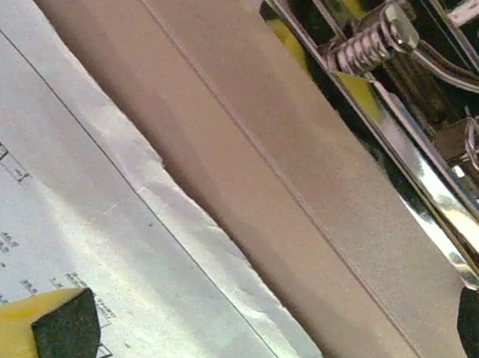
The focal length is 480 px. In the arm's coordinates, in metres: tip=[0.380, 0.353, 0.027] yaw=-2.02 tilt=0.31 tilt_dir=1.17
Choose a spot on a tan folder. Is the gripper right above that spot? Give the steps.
Tan folder: at (128, 12)
Going straight down, the gripper lands at: (301, 264)
Offset right in the picture ≈ -0.033 m
Offset up in the picture ≈ 0.054 m
Picture right, in the arm's axes = (cos(yaw), sin(yaw)) = (cos(-2.02), sin(-2.02)) = (-0.434, -0.901)
Picture up, in the arm's axes = (-sin(yaw), cos(yaw)) = (0.901, -0.434)
Move = offset right * picture right + offset up * picture up = -0.033 * (-0.434, -0.901) + 0.054 * (0.901, -0.434) = (0.063, 0.006) m
Target = tip + move = (0.380, 0.353) + (0.063, 0.006) = (0.443, 0.359) m
Distance to move = sqrt(0.063^2 + 0.006^2) = 0.063 m
Lined up (within 0.02 m)? 0.063 >= 0.02, so no
